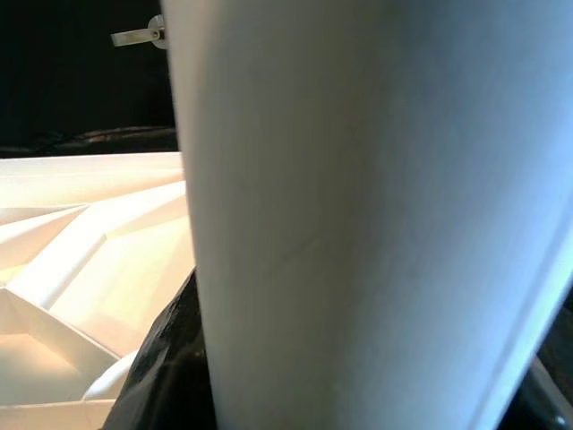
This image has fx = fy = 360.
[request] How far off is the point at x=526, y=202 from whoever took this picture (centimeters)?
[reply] That's 5.1 centimeters.
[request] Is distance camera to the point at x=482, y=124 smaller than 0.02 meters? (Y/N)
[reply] N
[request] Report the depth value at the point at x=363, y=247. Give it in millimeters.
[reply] The point at x=363, y=247 sits about 53 millimeters away.
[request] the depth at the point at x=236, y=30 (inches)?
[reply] It's 2.0 inches away.
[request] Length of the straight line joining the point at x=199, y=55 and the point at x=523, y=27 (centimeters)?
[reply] That's roughly 4.2 centimeters.
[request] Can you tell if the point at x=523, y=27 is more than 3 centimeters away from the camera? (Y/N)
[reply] Y
